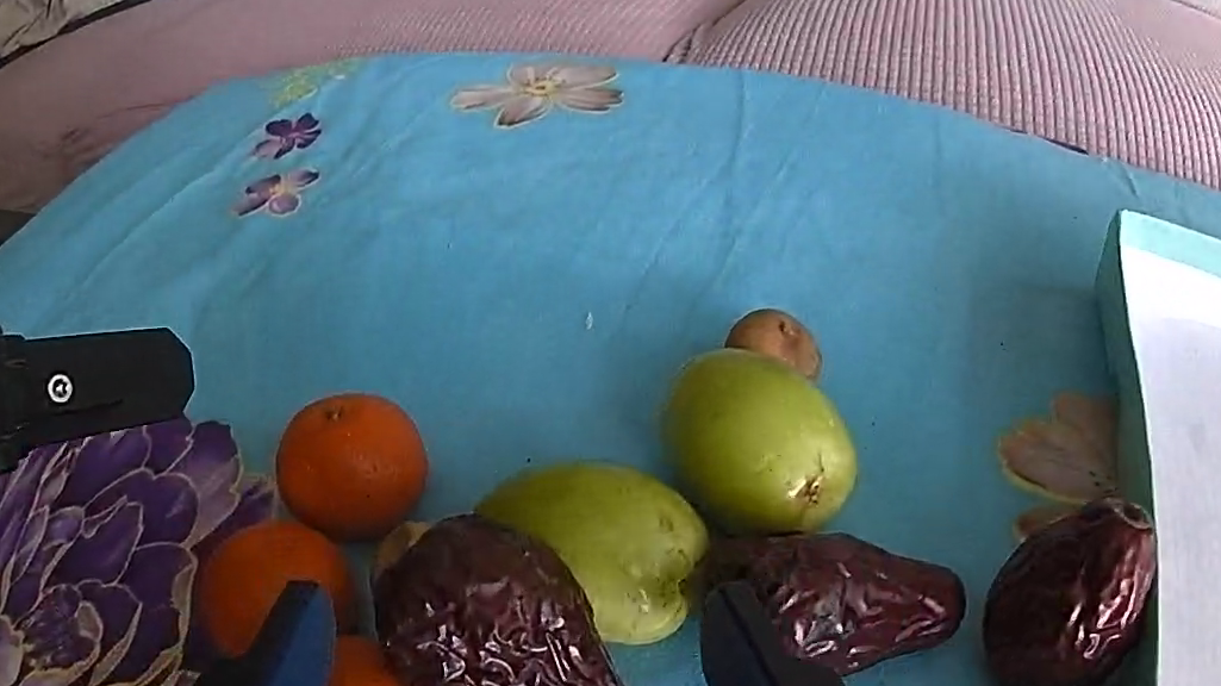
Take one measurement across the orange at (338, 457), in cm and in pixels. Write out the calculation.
Actual size ≈ 3.8 cm
Opposite edges: (284, 431), (419, 498)
Apparent size = √((419 − 284)² + (498 − 431)²) = 151 px
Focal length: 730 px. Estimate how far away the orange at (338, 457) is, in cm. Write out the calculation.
Distance from the camera = focal length × actual size ÷ apparent size = 730 × 3.8 ÷ 151 = 18.4 cm
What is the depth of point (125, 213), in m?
0.344
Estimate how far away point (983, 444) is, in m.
0.164
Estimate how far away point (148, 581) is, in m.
0.178
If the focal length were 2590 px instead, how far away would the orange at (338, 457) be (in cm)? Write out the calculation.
Distance from the camera = focal length × actual size ÷ apparent size = 2590 × 3.8 ÷ 151 = 65.2 cm
